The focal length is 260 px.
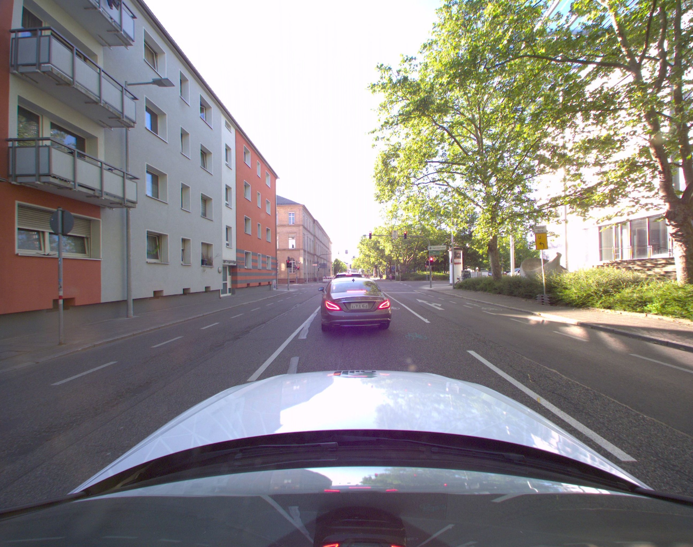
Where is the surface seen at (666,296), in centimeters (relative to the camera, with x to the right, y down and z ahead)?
(886, 67, 729)

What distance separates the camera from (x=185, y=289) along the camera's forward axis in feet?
44.0

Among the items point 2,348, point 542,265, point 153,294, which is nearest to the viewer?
point 2,348

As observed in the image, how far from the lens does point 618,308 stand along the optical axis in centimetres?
871

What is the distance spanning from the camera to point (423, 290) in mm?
23635

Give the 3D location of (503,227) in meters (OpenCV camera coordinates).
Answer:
(10.79, -3.13, 18.40)

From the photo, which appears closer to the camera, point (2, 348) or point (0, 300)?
point (2, 348)

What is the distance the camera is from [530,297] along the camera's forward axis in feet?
43.4

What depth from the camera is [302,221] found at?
4545 cm

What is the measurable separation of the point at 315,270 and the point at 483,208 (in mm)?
44392

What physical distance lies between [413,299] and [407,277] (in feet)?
118

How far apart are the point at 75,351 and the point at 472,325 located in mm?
9869

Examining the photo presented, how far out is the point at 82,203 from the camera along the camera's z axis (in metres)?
8.15

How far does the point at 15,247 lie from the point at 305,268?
4110cm

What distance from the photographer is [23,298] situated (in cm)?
667

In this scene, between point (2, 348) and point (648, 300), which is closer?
point (2, 348)

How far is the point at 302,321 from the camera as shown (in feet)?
28.7

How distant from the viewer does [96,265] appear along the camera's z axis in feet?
28.1

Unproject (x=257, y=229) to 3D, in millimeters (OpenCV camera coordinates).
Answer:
(-8273, -3723, 22717)

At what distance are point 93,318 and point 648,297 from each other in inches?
692

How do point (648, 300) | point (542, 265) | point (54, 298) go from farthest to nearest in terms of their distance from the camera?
point (542, 265) > point (648, 300) > point (54, 298)

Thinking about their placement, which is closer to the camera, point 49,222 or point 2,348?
point 2,348

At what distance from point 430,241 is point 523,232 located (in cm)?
2845
